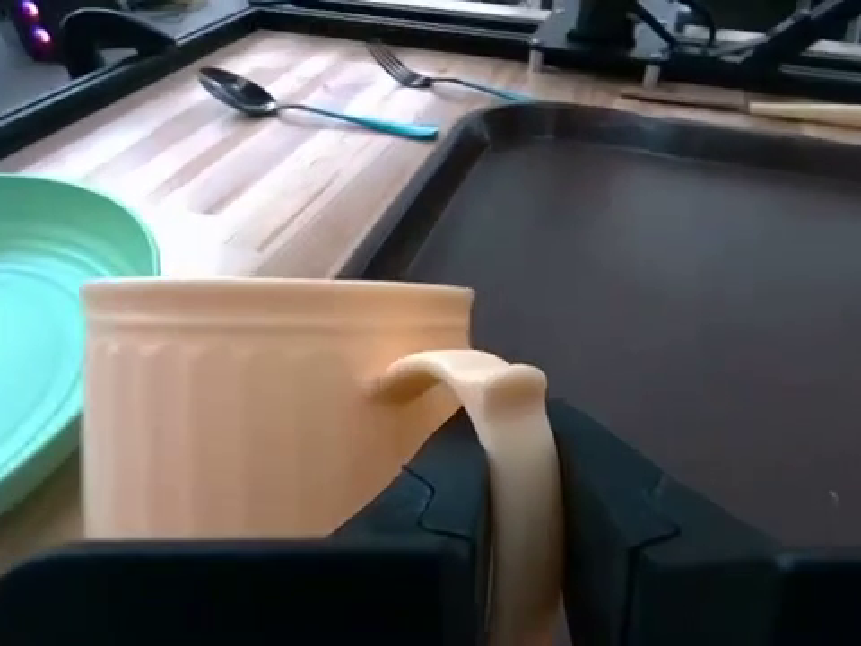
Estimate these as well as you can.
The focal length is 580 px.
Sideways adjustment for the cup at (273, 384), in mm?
left by 42 mm
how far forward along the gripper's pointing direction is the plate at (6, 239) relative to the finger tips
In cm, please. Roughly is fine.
21 cm
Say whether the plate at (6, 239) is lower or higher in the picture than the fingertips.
higher
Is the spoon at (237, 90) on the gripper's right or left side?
left
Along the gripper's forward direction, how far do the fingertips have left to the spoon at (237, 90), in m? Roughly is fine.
0.39 m
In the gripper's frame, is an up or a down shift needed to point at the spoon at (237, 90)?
up
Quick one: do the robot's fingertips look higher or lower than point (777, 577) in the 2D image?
higher
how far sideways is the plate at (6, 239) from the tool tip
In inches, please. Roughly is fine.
left by 10 in
